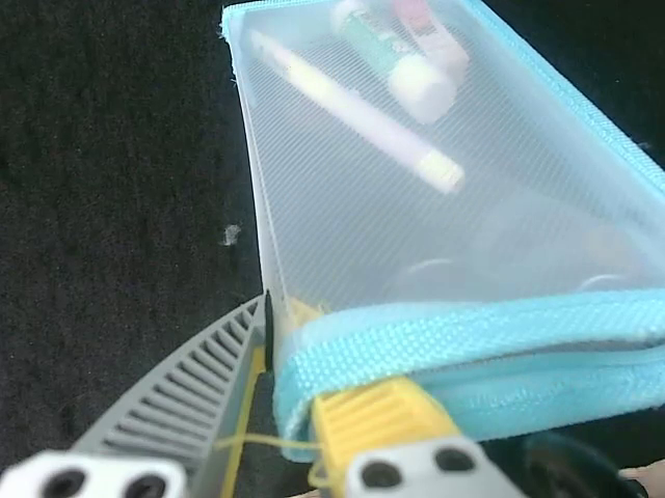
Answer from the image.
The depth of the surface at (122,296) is 270 mm.
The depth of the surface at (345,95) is 263 mm.
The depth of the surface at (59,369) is 267 mm.
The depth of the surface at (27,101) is 295 mm.
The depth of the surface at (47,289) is 275 mm.
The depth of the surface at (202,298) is 266 mm.
